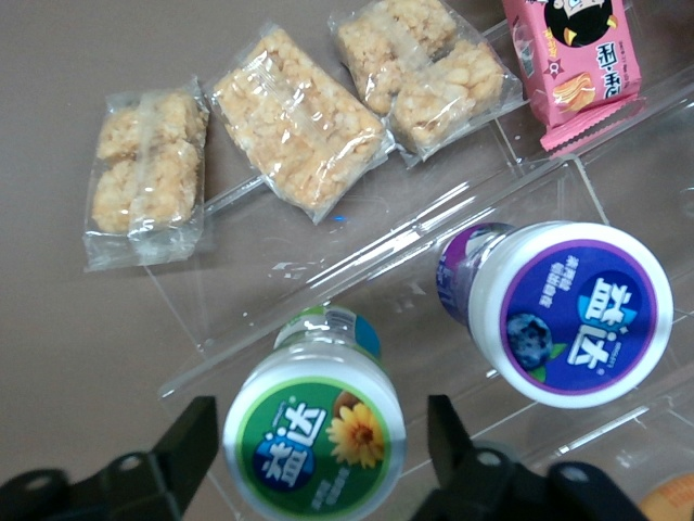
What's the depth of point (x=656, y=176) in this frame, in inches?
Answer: 11.1 inches from the camera.
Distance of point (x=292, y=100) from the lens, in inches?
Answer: I'd estimate 9.6 inches.
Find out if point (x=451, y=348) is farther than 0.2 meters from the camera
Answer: yes
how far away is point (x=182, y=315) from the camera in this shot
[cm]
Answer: It's 29.2 centimeters away.
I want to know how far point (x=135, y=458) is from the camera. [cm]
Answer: It's 10.1 centimeters away.
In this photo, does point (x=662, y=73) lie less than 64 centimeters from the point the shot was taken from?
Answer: yes
